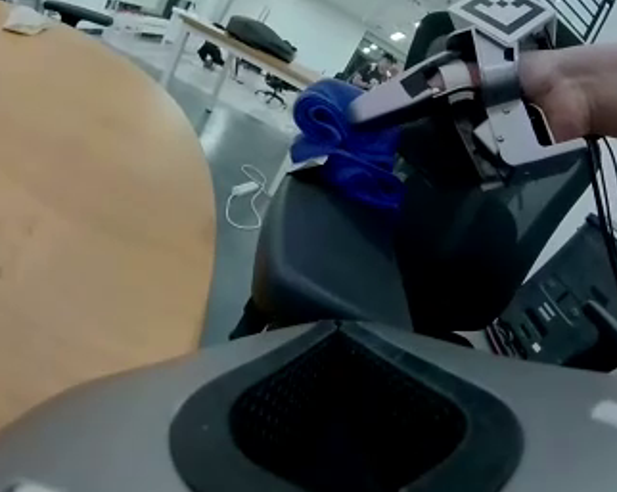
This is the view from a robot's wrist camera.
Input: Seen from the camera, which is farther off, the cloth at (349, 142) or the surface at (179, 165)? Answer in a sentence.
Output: Between the cloth at (349, 142) and the surface at (179, 165), the more distant from the lens is the surface at (179, 165).
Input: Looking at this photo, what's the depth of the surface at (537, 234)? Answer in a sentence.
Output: Looking through the camera, the surface at (537, 234) is about 52.1 centimetres away.
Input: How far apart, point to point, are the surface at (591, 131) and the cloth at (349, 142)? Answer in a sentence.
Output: The distance of the surface at (591, 131) from the cloth at (349, 142) is about 18.8 centimetres.
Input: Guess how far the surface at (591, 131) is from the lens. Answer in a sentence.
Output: The range from the camera to the surface at (591, 131) is 14.2 centimetres.
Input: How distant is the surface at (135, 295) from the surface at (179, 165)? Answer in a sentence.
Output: The real-world distance between the surface at (179, 165) and the surface at (135, 295) is approximately 15.7 centimetres.
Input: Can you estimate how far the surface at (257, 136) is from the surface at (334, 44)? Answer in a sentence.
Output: A string stretched from the surface at (334, 44) to the surface at (257, 136) would measure 407.0 centimetres.
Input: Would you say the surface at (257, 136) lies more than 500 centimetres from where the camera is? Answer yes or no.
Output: no
